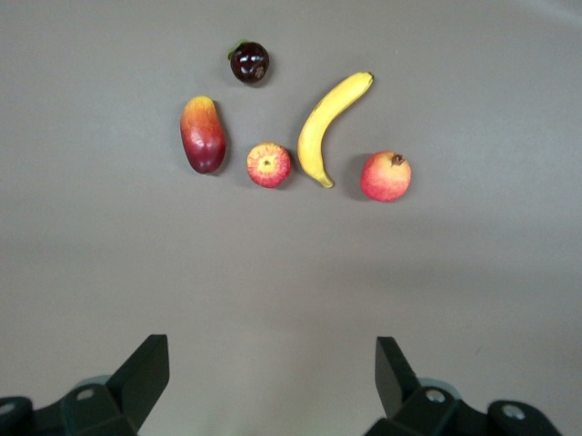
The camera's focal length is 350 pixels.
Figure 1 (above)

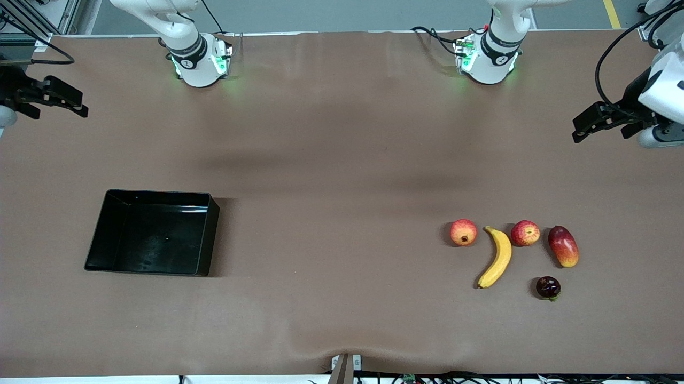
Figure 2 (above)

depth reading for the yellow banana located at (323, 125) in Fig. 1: 21.8 in
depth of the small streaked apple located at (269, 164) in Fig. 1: 21.1 in
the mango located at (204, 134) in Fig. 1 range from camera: 21.3 in
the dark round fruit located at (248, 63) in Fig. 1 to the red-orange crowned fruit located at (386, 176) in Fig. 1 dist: 10.5 in
